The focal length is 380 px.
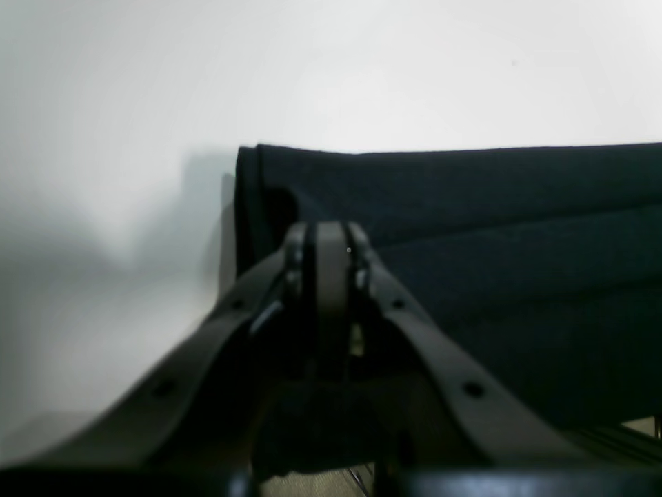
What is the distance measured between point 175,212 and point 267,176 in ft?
0.182

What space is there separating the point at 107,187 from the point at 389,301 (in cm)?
18.2

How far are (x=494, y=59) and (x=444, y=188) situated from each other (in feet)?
0.354

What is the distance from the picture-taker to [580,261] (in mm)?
230

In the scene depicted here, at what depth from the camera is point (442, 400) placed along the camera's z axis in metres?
0.061

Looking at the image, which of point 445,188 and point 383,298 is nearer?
point 383,298

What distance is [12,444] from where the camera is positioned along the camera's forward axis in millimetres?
183

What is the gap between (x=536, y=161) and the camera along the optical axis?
25.5 centimetres

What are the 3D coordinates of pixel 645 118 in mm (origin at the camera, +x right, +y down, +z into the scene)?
(233, -96, 282)

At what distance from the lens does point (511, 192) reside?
0.238m

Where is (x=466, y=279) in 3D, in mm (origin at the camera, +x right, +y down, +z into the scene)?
(76, 17, 214)

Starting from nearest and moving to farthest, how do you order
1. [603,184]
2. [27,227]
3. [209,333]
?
[209,333]
[27,227]
[603,184]

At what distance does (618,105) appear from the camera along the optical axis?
27.7 cm

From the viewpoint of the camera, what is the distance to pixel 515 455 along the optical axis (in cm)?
5.1

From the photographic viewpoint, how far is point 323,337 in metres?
0.100

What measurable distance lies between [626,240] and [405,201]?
14.9 centimetres

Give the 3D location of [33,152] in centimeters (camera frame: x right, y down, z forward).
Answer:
(-15.8, -5.1, 19.4)

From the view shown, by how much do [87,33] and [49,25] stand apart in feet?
0.063

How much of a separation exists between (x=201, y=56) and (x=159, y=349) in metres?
0.168

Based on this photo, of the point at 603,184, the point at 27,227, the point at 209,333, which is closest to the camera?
the point at 209,333

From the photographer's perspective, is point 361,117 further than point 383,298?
Yes

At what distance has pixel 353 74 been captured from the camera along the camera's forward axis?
9.27 inches

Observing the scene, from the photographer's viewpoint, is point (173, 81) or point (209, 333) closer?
point (209, 333)
